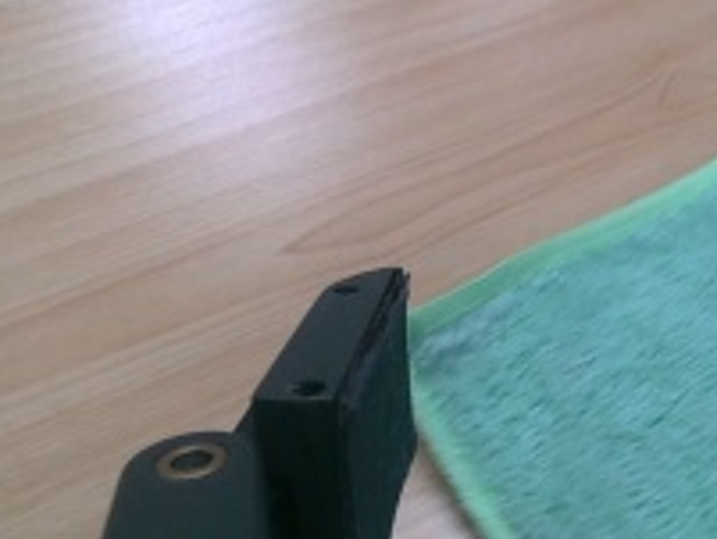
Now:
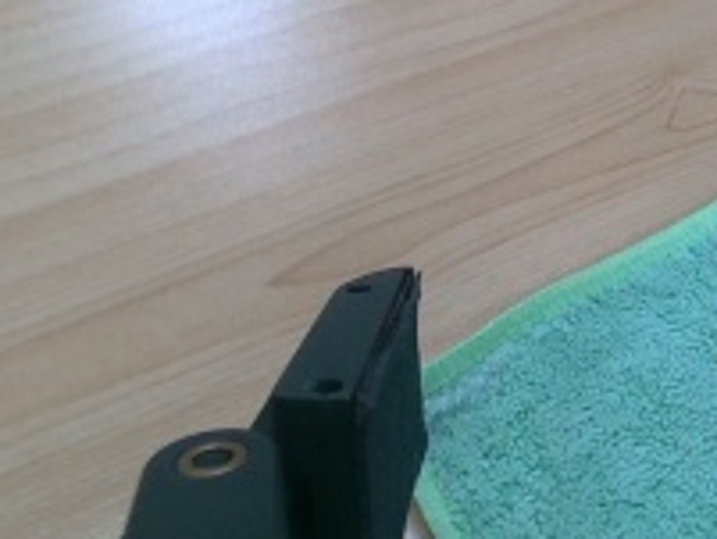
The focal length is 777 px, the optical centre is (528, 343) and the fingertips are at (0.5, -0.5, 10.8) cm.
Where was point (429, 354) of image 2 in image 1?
[432, 294]
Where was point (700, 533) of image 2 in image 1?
[702, 464]
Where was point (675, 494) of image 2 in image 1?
[676, 428]
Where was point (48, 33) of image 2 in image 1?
[73, 43]
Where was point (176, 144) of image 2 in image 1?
[193, 133]
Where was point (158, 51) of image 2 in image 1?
[175, 55]
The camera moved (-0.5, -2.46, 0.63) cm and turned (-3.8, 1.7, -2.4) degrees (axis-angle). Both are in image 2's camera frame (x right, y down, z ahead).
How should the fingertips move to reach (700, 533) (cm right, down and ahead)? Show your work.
Match in image 1: (702, 464)
Lens distortion: small
With the camera's turn undone = (702, 464) rotated by (3.8, -1.7, 2.4) degrees = (673, 418)
Disparity in y = 418 − 533 = -115 px
Pixels from centre = 418 − 343 = 75 px
Depth = (focal length × move down − pixels from centre × move ahead) / disparity = (777 × (-2.46) − 75 × 0.63) / (-115) = (-1911.42 − 47.25) / (-115) = -1958.67 / (-115) = 17.0 cm
Right of the camera = (x − centre x) × depth / focal length = (700 − 528) × 17.0 / 777 = 3.8 cm
Down from the camera = (y − centre y) × depth / focal length = (533 − 343) × 17.0 / 777 = 4.2 cm
From the fingertips = (right, down, depth) − fingertips = (3.8, 4.2, 17.0) − (0.5, -0.5, 10.8) = (3.3, 4.7, 6.2) cm
Between the fingers? no
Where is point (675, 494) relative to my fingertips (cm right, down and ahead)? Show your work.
Match in image 1: (676, 428)
Lens distortion: small
With the camera's turn undone = (676, 428) rotated by (3.8, -1.7, 2.4) degrees = (649, 381)
Disparity in y = 381 − 494 = -113 px
Pixels from centre = 381 − 343 = 38 px
Depth = (focal length × move down − pixels from centre × move ahead) / disparity = (777 × (-2.46) − 38 × 0.63) / (-113) = (-1911.42 − 23.94) / (-113) = -1935.36 / (-113) = 17.1 cm
Right of the camera = (x − centre x) × depth / focal length = (675 − 528) × 17.1 / 777 = 3.2 cm
Down from the camera = (y − centre y) × depth / focal length = (494 − 343) × 17.1 / 777 = 3.3 cm
From the fingertips = (right, down, depth) − fingertips = (3.2, 3.3, 17.1) − (0.5, -0.5, 10.8) = (2.7, 3.8, 6.3) cm
Between the fingers? no
